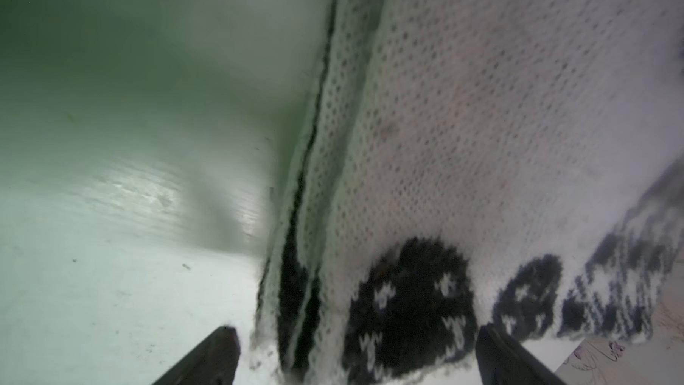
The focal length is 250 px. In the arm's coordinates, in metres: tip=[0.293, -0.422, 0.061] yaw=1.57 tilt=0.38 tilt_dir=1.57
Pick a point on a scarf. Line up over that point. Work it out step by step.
Scarf: pixel (471, 145)
Going straight down, the gripper lands at: (326, 255)
Offset right in the image ≈ 0.045 m
Offset up in the image ≈ 0.061 m
Image right, in the arm's axes = (cos(yaw), sin(yaw)) = (cos(1.57), sin(1.57)) = (0.001, 1.000)
Image up, in the arm's axes = (-sin(yaw), cos(yaw)) = (-1.000, 0.001)
Move = offset right × image right + offset up × image up = 0.045 × (0.001, 1.000) + 0.061 × (-1.000, 0.001) = (-0.061, 0.045) m
Target = tip + move = (0.293, -0.422) + (-0.061, 0.045) = (0.232, -0.377) m
Distance to move = √((-0.061)² + 0.045²) = 0.076 m
Lined up before the move (within 0.02 m)? 0.076 ≥ 0.02, so no
